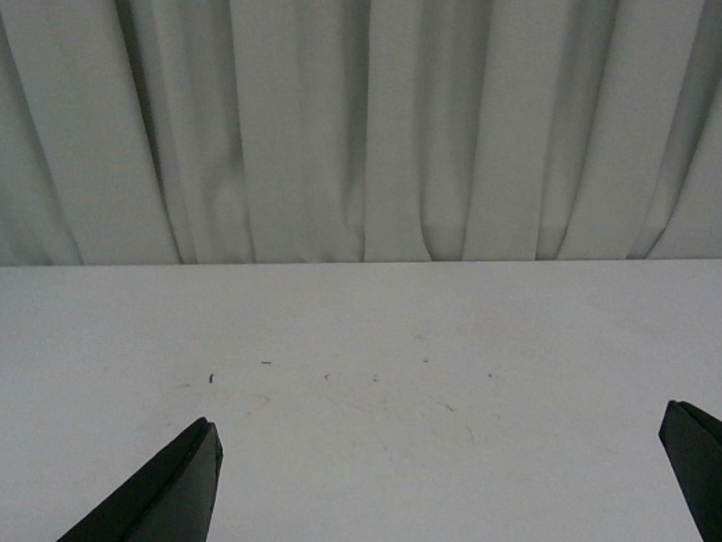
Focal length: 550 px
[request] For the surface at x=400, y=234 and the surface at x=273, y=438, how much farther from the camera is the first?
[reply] 19.3 centimetres.
